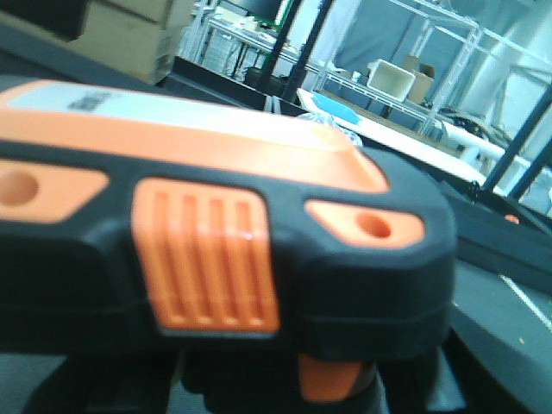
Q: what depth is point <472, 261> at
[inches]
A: roughly 32.7 inches
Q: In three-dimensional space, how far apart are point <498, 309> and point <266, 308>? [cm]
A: roughly 75.6 centimetres
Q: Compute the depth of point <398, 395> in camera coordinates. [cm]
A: roughly 8.9 centimetres
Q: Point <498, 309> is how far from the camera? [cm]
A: roughly 69.9 centimetres
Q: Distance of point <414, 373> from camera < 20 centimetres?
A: yes
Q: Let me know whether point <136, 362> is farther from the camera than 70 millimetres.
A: yes
